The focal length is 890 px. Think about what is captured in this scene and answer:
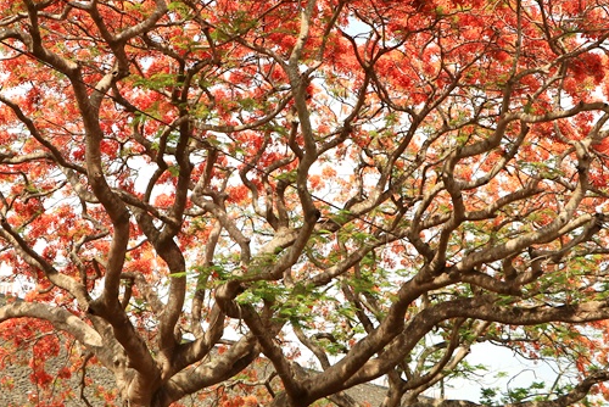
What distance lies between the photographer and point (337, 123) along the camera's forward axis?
449 inches

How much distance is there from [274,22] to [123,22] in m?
1.47

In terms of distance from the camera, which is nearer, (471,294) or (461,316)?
(461,316)

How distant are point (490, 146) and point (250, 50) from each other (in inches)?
104

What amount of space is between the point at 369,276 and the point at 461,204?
4134mm

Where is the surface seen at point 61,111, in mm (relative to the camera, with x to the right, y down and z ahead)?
(-2938, -1111, 10766)

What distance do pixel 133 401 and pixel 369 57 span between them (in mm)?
4905

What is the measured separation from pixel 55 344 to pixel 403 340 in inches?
243

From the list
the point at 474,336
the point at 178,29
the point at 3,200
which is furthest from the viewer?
the point at 474,336

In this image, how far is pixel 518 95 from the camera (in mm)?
9617

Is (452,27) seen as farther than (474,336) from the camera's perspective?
No

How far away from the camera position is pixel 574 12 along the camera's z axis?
8858 millimetres

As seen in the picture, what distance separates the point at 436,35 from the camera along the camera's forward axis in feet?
29.7

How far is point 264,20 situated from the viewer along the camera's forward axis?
8.76 m

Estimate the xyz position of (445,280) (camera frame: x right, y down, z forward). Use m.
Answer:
(1.35, 0.74, 8.59)

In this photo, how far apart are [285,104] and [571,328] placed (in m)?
6.88

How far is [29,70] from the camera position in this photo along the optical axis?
32.3 feet

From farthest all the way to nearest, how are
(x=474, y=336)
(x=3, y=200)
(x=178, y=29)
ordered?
(x=474, y=336) > (x=3, y=200) > (x=178, y=29)

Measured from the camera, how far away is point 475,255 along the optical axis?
27.8ft

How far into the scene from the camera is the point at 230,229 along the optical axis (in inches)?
405

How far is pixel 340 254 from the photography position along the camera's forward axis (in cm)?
1109

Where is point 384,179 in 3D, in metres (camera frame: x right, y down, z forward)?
(0.86, -0.26, 9.69)

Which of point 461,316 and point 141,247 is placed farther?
point 141,247
